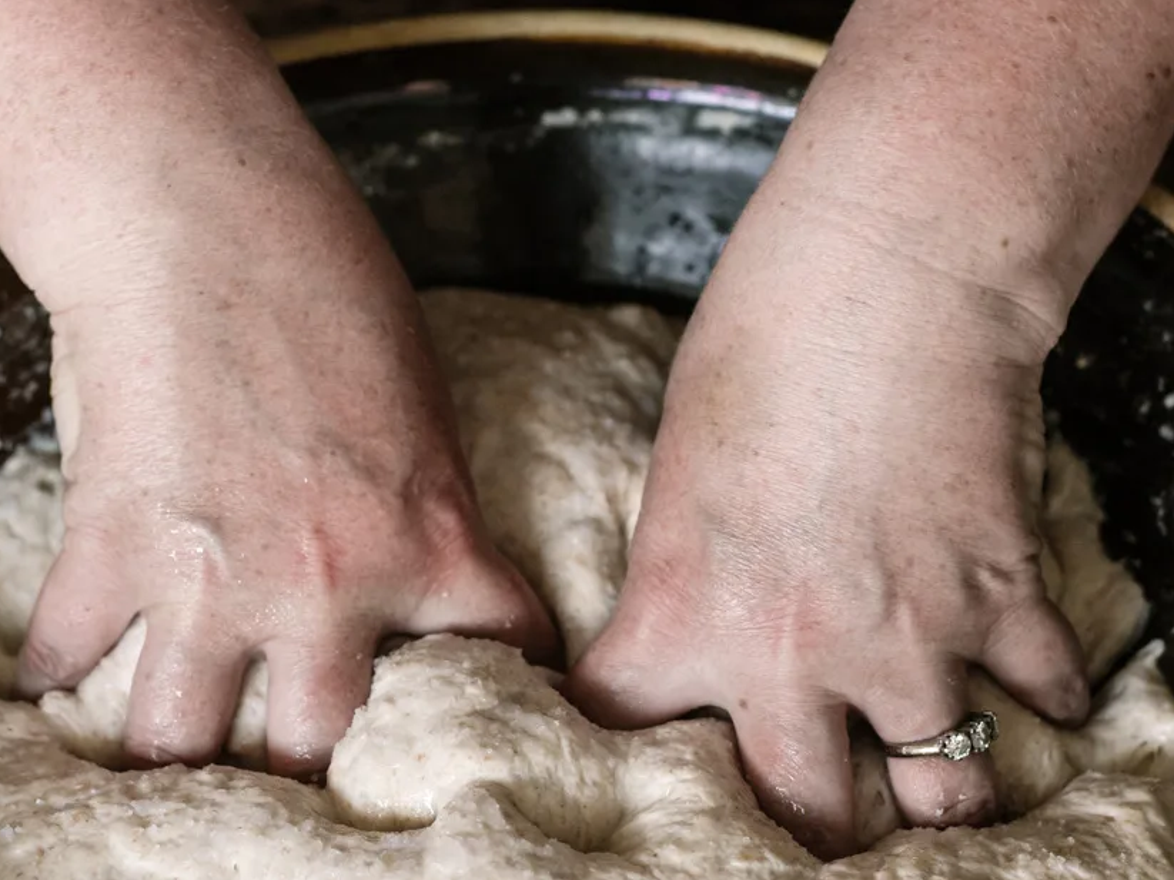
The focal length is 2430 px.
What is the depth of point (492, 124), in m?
0.63
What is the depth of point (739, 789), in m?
0.51
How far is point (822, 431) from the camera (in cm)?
50.4
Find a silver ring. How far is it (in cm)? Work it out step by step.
Location: (952, 739)
Edge pixels: (890, 756), (996, 728)
Span in pixels = sqrt((996 - 890)^2 + (756 - 728)^2) = 110 px
True span ≈ 2.4 cm
Distance = focal length * true span / span in pixels = 2430 * 2.4 / 110 = 53.0 cm
